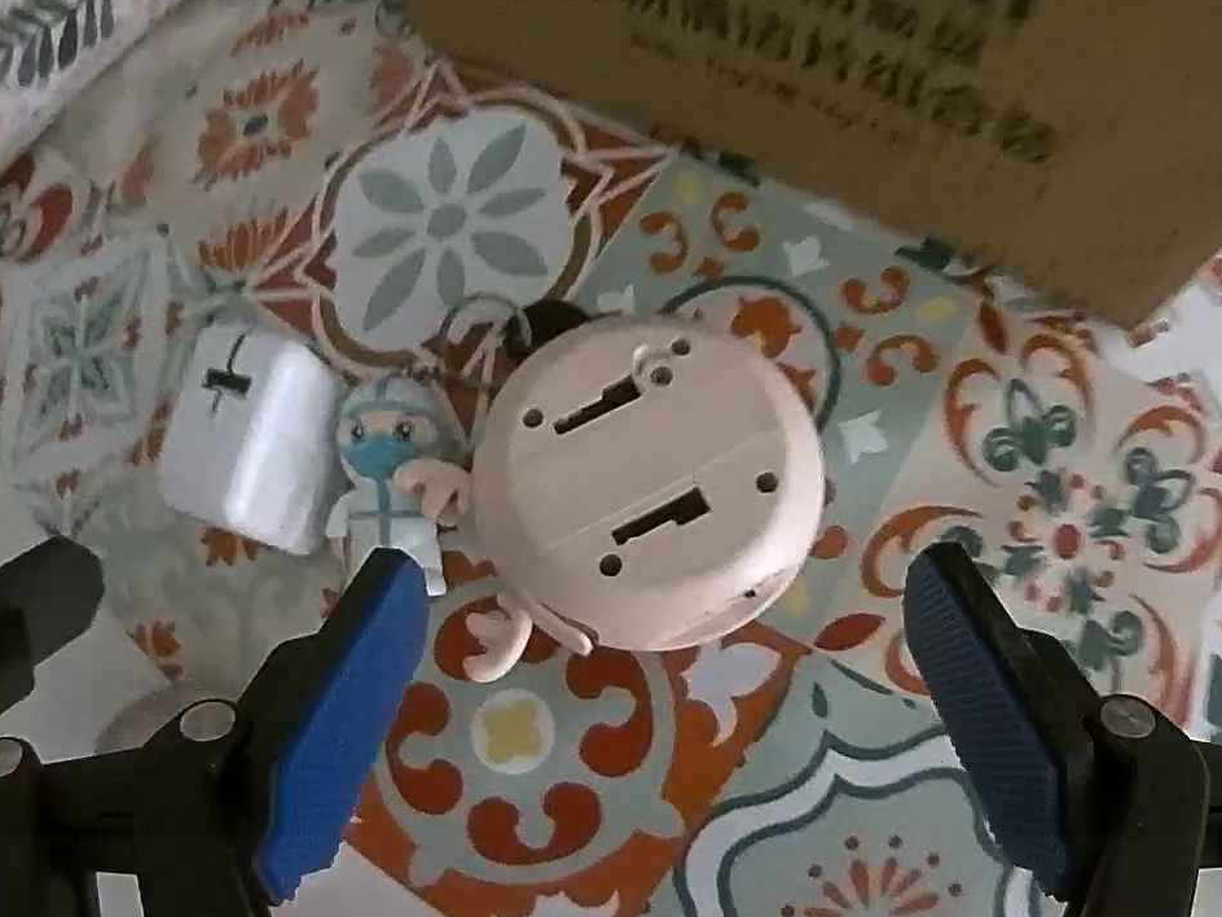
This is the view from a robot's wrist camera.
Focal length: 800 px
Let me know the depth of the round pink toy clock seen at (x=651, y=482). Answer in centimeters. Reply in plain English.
The round pink toy clock seen at (x=651, y=482) lies at roughly 15.0 centimeters from the camera.
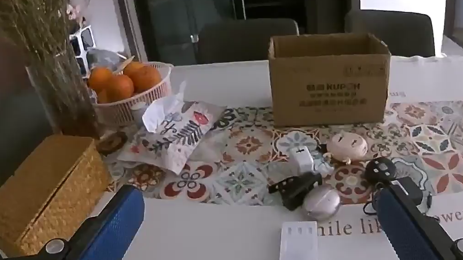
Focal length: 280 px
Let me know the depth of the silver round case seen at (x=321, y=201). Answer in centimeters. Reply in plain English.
The silver round case seen at (x=321, y=201) lies at roughly 37.3 centimeters from the camera.
